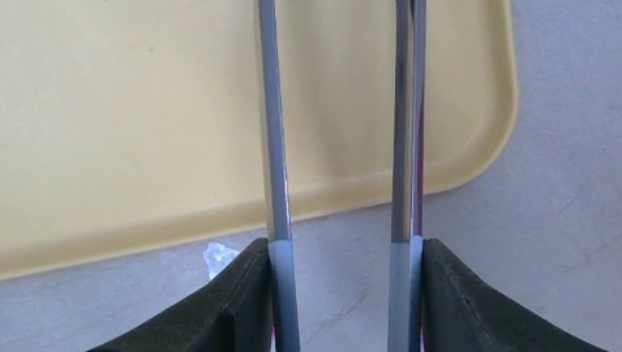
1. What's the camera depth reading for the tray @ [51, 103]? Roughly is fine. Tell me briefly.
The camera is separated from the tray @ [51, 103] by 218mm.
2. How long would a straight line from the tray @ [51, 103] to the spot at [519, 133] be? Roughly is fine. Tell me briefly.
As the crow flies, the tray @ [51, 103] to the spot at [519, 133] is 182mm.
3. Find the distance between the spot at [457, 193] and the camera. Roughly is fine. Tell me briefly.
The spot at [457, 193] sits 233mm from the camera.
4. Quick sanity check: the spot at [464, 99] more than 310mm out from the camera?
No
